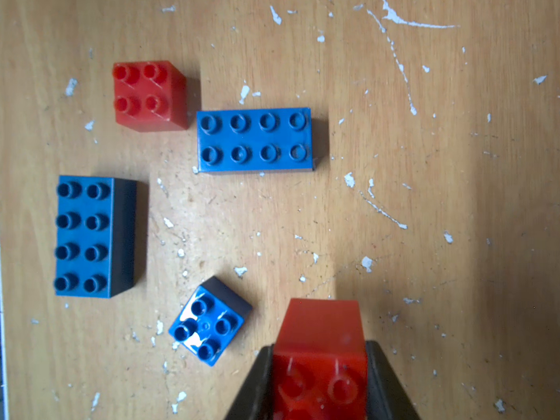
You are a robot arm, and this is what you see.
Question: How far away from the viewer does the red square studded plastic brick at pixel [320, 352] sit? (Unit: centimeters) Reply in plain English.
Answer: The camera is separated from the red square studded plastic brick at pixel [320, 352] by 8.6 cm.

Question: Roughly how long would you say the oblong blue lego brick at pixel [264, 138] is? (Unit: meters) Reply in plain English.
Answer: Based on the photo, the length of the oblong blue lego brick at pixel [264, 138] is estimated at 0.062 m.

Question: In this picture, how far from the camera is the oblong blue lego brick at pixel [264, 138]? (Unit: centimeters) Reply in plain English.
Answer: The distance from the camera to the oblong blue lego brick at pixel [264, 138] is 14.5 cm.

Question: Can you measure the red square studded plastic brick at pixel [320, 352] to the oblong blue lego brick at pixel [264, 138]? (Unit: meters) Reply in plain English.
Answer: A straight line from the red square studded plastic brick at pixel [320, 352] to the oblong blue lego brick at pixel [264, 138] would be 0.102 m long.

